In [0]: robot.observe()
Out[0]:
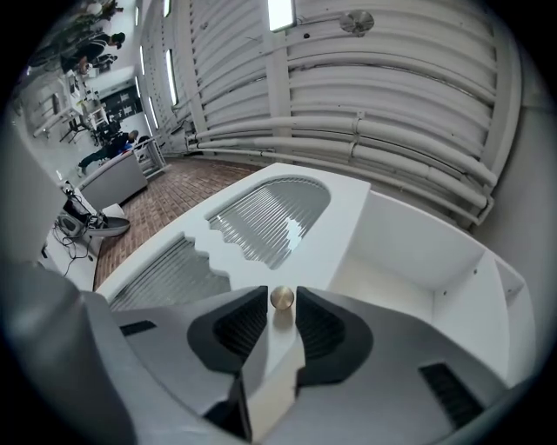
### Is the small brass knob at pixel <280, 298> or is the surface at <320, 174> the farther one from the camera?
The surface at <320, 174>.

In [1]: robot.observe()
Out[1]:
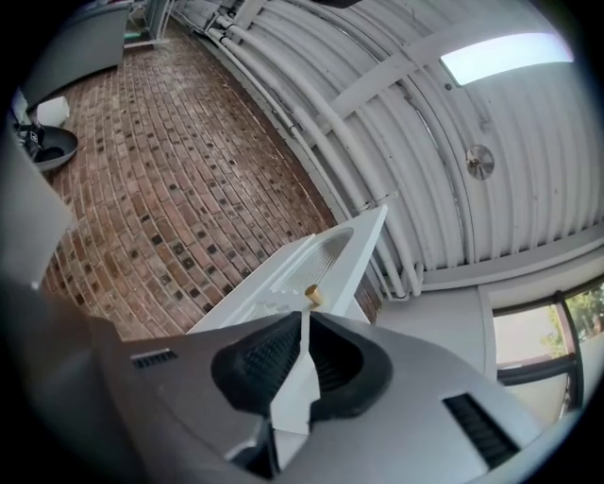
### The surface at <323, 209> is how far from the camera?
Approximately 46.6 in.

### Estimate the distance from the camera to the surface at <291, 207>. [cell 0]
Approximately 9.6 in.

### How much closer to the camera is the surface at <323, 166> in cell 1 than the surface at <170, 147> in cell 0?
70.6 in.

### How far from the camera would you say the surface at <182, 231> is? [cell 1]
Approximately 20.4 in.

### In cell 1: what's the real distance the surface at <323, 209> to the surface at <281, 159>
Approximately 20.7 in.

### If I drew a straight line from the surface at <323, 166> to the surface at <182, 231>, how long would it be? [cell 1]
Approximately 42.5 in.

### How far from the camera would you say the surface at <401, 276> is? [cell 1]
Approximately 53.9 in.

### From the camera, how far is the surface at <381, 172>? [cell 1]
Approximately 44.3 in.

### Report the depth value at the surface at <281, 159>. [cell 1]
Approximately 39.5 in.

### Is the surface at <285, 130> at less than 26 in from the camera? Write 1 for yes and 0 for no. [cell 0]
0

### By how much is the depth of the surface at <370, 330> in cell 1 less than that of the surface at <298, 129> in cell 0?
44.8 in.

